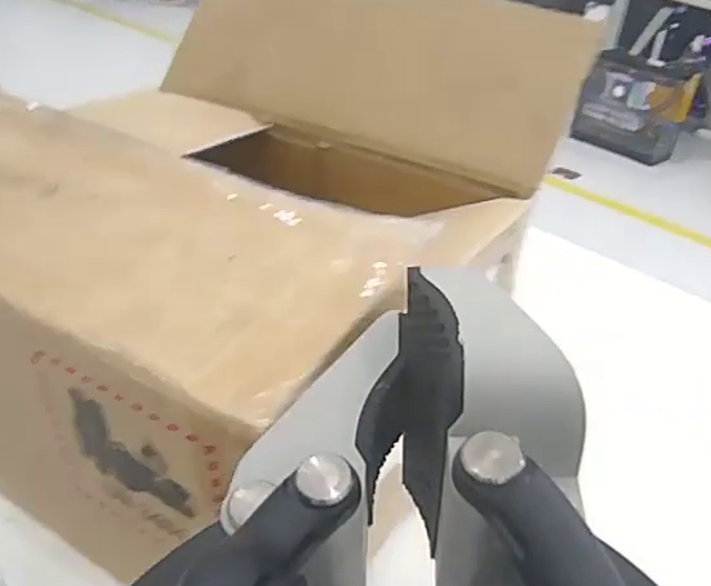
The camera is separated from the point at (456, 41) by 372 millimetres.
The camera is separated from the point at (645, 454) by 404 millimetres.
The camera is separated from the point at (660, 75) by 2738 millimetres.
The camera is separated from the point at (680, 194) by 2518 millimetres.
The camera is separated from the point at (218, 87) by 452 millimetres.
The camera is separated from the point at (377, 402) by 103 millimetres.
